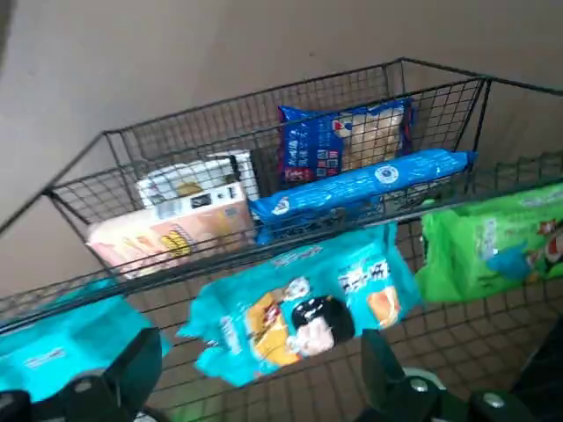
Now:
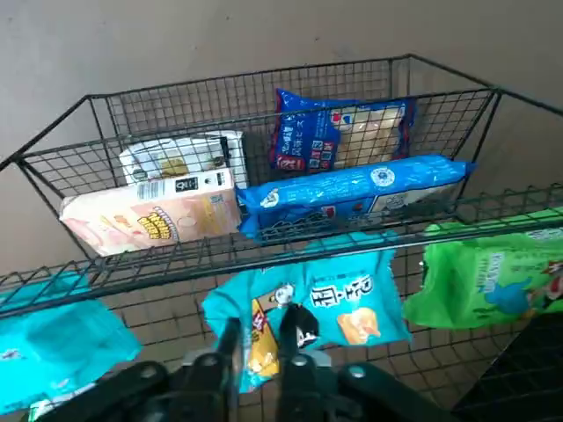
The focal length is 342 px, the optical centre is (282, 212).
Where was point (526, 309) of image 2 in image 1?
[528, 273]
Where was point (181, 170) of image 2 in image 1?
[195, 189]
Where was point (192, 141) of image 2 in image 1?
[204, 164]
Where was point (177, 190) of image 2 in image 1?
[193, 207]
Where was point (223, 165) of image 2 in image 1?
[234, 181]
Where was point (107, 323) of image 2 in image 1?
[138, 326]
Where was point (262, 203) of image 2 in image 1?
[273, 211]
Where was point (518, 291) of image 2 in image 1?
[517, 255]
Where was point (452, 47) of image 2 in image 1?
[443, 47]
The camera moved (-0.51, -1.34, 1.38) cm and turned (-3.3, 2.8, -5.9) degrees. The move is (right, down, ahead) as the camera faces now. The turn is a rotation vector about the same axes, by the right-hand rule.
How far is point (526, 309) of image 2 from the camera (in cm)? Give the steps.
In image 1: (528, 273)
Lens distortion: small
With the camera's turn undone = (528, 273) rotated by (3.3, -2.8, 5.9) degrees = (495, 274)
Disparity in y = 274 - 309 = -35 px
Pixels from centre = 274 - 212 = 62 px
Depth = (focal length × move down - pixels from centre × move ahead) / disparity = (342 × (-1.34) - 62 × 1.38) / (-35) = (-458.28 - 85.56) / (-35) = -543.84 / (-35) = 15.5 cm
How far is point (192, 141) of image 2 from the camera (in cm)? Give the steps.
In image 1: (204, 164)
Lens distortion: small
With the camera's turn undone = (204, 164) rotated by (3.3, -2.8, 5.9) degrees = (192, 134)
Disparity in y = 134 - 141 = -7 px, too small to triangulate
Depth by eye ≈ 43.0 cm
